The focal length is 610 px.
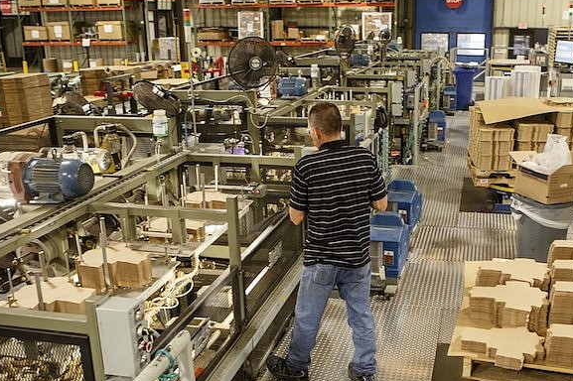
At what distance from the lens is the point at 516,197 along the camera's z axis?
5.64 m

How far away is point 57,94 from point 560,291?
1026 centimetres

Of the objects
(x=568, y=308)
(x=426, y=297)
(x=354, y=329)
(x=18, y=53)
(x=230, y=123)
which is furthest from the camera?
(x=18, y=53)

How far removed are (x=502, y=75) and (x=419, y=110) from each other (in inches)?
84.9

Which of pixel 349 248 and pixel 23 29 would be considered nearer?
pixel 349 248

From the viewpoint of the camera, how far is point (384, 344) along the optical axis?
4517 mm

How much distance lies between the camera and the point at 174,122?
16.3 feet

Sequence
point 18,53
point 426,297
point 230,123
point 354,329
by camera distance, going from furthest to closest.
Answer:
point 18,53, point 230,123, point 426,297, point 354,329

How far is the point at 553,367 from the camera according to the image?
2.92m

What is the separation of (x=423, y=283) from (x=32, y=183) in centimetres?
352

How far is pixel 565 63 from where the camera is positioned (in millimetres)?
10421

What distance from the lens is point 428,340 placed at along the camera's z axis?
4552 mm

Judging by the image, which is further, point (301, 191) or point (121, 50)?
point (121, 50)

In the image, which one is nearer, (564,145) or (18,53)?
(564,145)

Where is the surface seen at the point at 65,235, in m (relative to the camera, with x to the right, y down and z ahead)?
(-1.28, 0.26, 3.57)

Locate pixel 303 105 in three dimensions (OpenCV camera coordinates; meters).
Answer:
(0.20, -1.00, 7.17)

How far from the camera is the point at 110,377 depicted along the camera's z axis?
2293mm

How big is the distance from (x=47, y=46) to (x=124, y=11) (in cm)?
287

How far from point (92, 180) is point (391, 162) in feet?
21.8

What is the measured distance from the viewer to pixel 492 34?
16.2 metres

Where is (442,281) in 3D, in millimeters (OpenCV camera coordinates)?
(1437, 837, 5577)

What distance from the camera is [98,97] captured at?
11056mm

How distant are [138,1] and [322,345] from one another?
14968mm
